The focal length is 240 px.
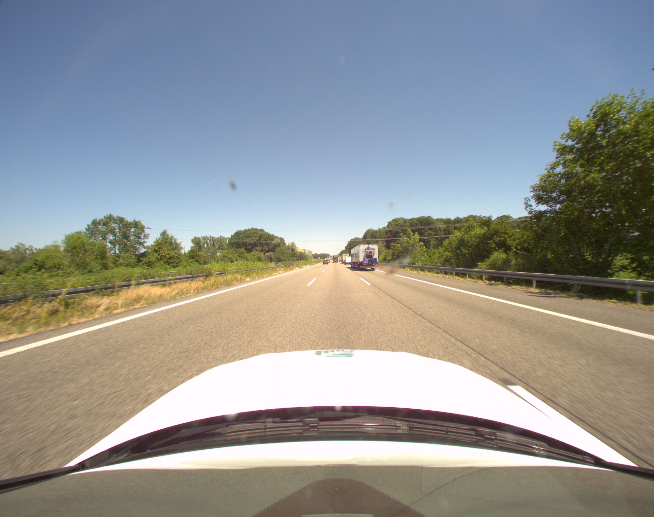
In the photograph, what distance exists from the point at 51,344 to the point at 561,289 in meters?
18.4

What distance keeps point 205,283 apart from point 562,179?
20.7m

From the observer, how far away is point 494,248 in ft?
61.2

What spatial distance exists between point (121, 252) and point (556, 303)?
154ft

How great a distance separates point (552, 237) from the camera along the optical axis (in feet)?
44.3

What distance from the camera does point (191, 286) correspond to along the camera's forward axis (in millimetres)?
12237

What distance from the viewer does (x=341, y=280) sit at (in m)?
18.2

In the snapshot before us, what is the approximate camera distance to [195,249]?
54.2m

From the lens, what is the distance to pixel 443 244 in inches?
1143

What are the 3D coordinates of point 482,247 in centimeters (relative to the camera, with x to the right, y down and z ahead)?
(1239, -81, 2016)

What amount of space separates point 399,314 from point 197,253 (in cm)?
5709

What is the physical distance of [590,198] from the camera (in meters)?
11.6

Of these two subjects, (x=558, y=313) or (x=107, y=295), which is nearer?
(x=558, y=313)

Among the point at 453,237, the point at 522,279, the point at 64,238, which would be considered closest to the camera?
the point at 522,279

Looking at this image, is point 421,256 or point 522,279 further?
point 421,256

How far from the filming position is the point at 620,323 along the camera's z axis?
552 centimetres

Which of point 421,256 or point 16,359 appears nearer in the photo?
point 16,359

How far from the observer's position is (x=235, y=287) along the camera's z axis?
14017 millimetres

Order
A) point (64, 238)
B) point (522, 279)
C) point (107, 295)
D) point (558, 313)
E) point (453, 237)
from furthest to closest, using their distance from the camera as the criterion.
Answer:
1. point (64, 238)
2. point (453, 237)
3. point (522, 279)
4. point (107, 295)
5. point (558, 313)

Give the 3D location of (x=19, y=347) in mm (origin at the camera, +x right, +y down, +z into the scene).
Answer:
(-5665, 1618, 4436)

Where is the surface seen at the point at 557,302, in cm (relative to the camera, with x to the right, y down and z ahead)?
(750, 149, 812)

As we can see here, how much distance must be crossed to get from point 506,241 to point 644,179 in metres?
7.99

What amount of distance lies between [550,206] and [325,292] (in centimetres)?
1397
